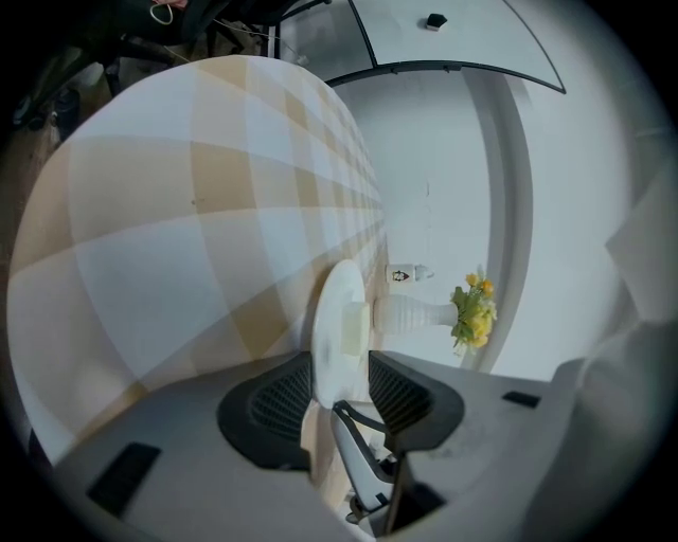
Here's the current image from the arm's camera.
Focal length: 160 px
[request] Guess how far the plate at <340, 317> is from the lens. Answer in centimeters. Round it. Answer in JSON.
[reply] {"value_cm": 14}
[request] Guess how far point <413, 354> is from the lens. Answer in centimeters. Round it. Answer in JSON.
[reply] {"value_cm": 100}
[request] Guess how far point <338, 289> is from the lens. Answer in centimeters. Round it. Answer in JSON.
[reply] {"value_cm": 14}
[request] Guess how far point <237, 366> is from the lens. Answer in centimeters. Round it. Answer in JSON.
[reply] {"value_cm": 6}
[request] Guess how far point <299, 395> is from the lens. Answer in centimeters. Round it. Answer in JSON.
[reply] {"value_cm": 8}
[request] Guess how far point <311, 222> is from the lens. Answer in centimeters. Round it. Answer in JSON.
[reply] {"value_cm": 13}
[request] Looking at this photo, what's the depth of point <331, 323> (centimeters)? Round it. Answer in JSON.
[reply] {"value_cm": 13}
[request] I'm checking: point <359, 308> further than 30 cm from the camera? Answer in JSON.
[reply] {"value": false}
